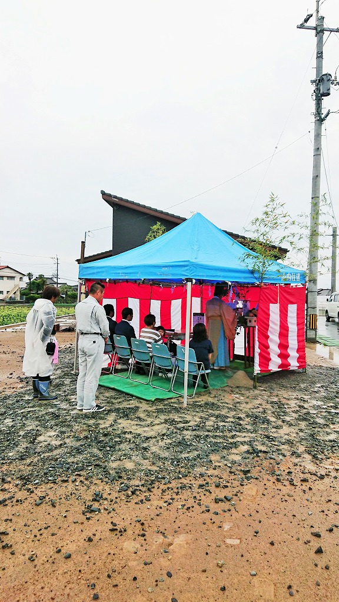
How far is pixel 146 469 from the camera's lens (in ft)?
11.4

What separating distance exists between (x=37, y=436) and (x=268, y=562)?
2.77 m

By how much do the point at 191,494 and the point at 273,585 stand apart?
3.39 feet

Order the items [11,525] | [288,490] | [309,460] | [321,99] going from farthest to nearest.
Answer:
[321,99], [309,460], [288,490], [11,525]

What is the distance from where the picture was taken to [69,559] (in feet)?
7.52

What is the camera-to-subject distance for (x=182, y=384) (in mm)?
6477

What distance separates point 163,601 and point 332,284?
97.5 ft

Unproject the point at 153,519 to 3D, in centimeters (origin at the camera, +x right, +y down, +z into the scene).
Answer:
(-12, 159, 273)

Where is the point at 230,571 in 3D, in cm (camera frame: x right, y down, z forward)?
(36, 161, 223)

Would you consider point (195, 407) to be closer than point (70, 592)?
No

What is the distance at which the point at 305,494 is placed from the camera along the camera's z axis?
3.12m

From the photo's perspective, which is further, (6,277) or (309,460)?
(6,277)

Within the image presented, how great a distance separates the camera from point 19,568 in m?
2.22

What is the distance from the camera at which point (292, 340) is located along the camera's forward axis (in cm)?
728

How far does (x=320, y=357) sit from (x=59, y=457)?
8.24 metres

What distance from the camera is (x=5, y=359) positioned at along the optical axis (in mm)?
9156

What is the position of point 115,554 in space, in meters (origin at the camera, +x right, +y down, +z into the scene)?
(-0.34, 1.59, 2.35)

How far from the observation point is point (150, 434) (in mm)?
4238

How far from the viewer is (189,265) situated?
5320 millimetres

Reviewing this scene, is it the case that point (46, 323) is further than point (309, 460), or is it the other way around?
point (46, 323)

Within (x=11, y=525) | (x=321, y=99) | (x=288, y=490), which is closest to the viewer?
(x=11, y=525)

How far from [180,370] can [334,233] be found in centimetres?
2248

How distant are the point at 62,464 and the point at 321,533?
225 cm
